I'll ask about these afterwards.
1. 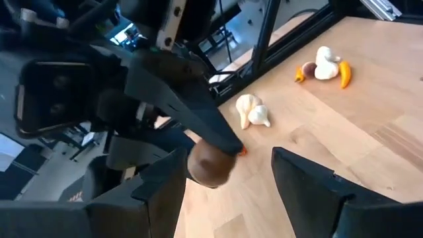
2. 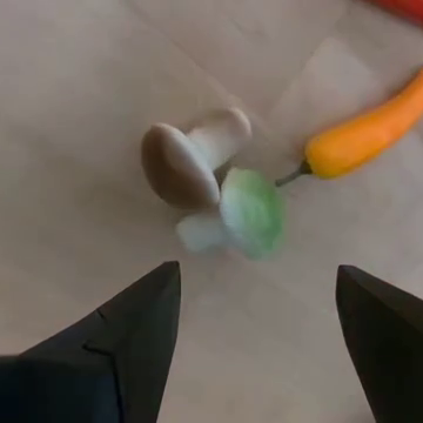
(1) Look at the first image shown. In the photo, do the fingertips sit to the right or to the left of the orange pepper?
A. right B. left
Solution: B
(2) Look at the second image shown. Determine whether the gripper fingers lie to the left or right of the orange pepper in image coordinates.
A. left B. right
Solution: A
